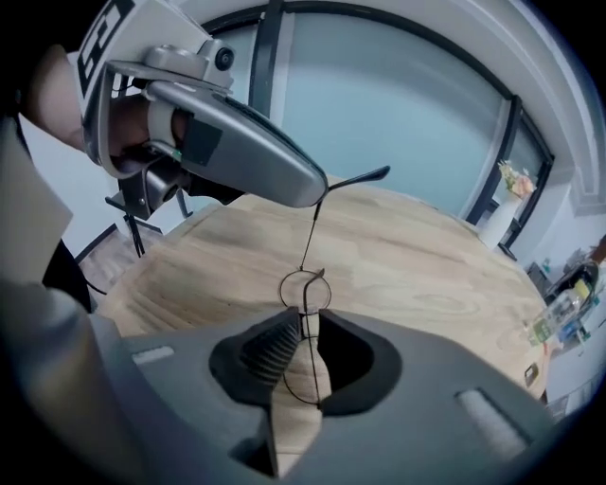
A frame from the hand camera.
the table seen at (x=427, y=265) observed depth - 0.208 meters
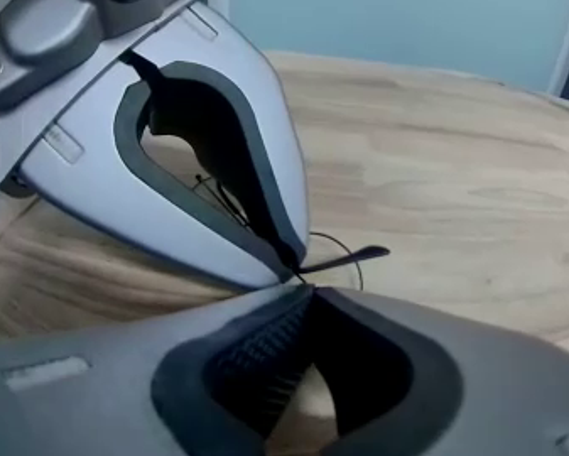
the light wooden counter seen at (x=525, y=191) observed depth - 0.179 meters
